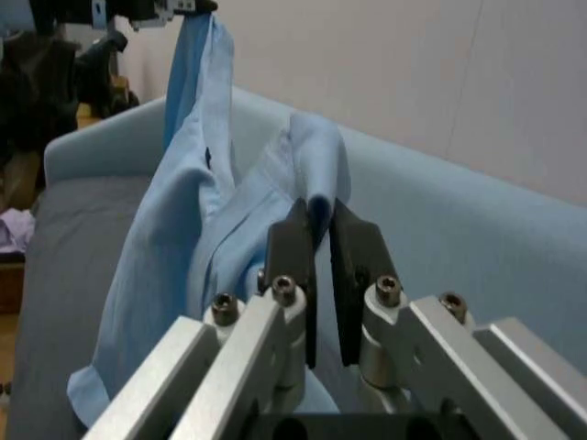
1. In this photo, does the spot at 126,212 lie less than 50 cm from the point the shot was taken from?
no
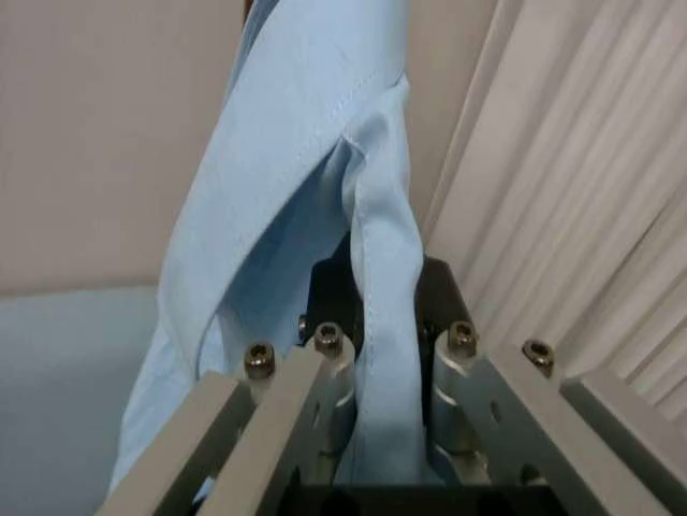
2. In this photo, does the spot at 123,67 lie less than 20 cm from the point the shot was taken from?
no
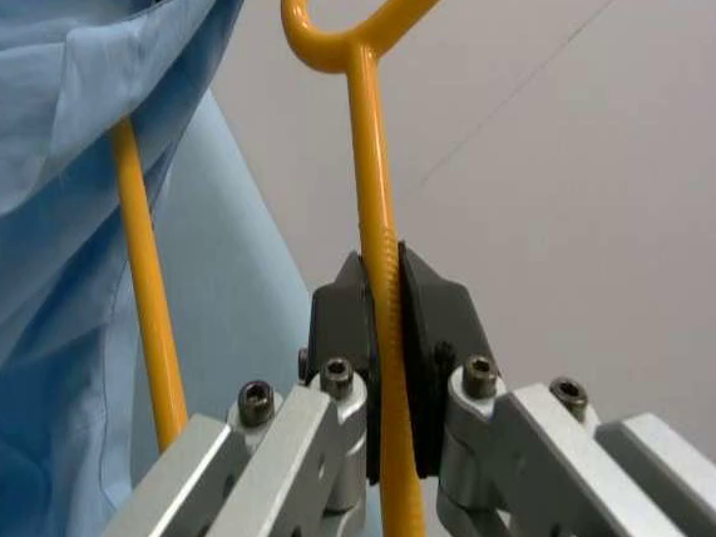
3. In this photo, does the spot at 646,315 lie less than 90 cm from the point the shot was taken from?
yes
